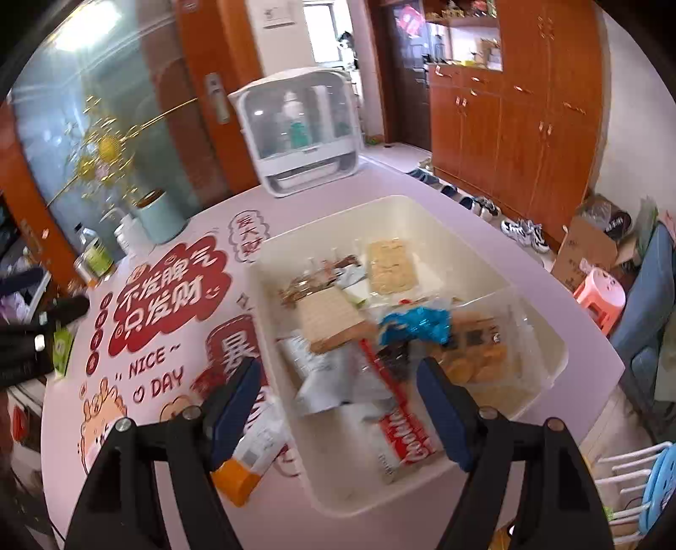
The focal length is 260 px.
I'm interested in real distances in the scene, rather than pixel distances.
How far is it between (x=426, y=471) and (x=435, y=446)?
0.082 ft

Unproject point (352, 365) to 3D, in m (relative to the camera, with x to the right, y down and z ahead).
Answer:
(0.013, 0.070, 0.238)

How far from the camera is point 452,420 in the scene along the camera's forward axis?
0.235 feet

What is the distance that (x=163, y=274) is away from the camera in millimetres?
476

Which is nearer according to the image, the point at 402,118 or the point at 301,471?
the point at 301,471

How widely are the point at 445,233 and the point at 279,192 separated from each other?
16.89 inches

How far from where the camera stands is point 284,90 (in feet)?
1.439

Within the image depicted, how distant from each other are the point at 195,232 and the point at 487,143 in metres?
1.818

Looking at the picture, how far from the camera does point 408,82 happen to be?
2122mm

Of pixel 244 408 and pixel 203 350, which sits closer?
pixel 244 408

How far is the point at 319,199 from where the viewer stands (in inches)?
21.71

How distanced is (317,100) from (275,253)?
0.383 m

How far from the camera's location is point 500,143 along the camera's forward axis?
4.115ft

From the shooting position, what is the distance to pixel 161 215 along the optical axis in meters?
0.524

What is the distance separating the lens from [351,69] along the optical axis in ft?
7.194

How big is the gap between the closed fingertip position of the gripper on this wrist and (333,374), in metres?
0.107

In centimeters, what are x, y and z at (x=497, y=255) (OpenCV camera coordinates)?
(25.4, -5.7, 35.5)

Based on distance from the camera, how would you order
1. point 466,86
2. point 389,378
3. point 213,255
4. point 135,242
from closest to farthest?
point 389,378, point 213,255, point 135,242, point 466,86

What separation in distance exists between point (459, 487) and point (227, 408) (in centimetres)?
23.2

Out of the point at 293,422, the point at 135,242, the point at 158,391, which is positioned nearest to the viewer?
the point at 293,422

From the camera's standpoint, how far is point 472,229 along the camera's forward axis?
0.406 meters

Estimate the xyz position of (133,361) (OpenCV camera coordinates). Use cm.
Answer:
(-35.2, 12.1, 32.8)

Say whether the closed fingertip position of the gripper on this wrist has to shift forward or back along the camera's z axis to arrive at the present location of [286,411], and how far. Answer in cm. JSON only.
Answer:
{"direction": "forward", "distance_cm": 5.3}

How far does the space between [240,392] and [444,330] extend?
17.1 centimetres

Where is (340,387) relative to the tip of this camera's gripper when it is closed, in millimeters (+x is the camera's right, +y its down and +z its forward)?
(0, 50, 94)

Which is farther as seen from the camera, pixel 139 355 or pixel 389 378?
pixel 139 355

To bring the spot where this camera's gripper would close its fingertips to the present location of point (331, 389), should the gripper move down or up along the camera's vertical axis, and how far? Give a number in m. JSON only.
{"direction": "down", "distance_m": 0.051}
